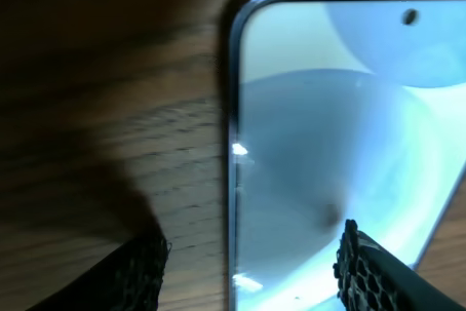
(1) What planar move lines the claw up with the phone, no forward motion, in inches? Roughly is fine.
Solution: Right by 1 inch, up by 2 inches.
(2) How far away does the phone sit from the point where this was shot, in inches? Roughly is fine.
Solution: 3 inches.
